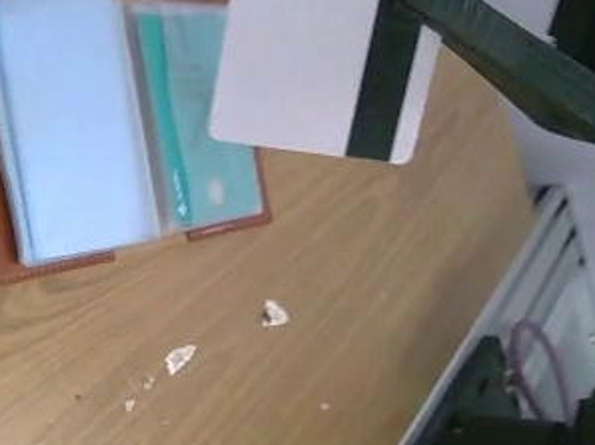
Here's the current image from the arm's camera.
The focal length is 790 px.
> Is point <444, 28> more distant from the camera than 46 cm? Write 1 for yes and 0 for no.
0
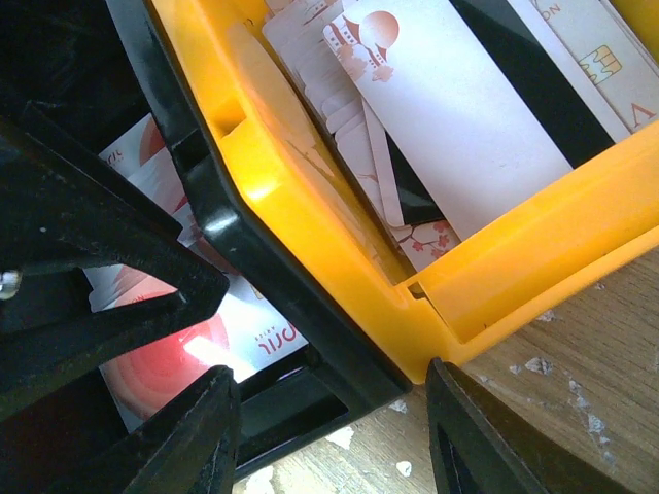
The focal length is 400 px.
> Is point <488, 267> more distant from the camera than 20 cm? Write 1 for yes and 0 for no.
0
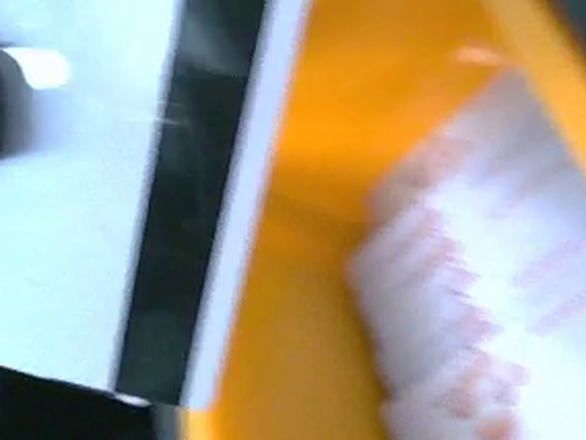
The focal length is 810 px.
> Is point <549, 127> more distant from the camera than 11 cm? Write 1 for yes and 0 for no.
1
